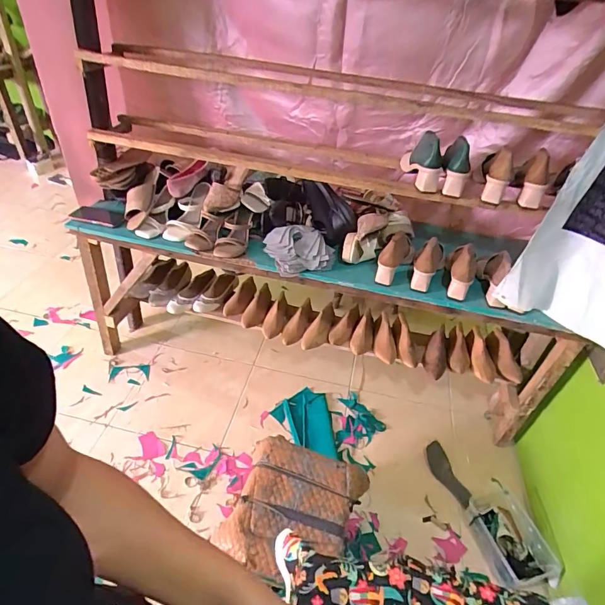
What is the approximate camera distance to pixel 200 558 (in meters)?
0.331

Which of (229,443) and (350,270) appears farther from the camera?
(229,443)

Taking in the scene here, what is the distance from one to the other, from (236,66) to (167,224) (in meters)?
0.500

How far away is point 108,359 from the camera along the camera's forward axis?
167.5 centimetres

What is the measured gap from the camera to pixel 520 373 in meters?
1.494

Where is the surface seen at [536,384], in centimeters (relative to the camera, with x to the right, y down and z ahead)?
(75.9, 26.7, 132.7)

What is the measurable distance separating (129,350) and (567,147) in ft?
5.726

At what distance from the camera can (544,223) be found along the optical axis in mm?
1025

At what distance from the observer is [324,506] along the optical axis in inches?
40.46

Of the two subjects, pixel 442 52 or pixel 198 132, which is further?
pixel 198 132

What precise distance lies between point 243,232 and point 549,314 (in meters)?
0.904

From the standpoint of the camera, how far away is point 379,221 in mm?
1116

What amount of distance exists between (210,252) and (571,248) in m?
0.987

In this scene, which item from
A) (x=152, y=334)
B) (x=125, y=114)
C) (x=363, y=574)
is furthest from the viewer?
(x=152, y=334)

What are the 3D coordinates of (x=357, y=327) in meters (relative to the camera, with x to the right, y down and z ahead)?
(0.208, 0.095, 1.559)

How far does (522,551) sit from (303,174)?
4.223 ft

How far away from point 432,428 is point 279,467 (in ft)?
2.413

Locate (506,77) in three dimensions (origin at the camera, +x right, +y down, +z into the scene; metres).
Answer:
(0.583, -0.643, 1.170)

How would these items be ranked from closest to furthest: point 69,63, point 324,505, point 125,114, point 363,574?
point 363,574
point 324,505
point 69,63
point 125,114

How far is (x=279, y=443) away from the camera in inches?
45.30

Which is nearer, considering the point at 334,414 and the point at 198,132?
the point at 198,132

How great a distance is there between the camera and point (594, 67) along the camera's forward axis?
110.7 cm

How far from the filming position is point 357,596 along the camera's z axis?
496 millimetres
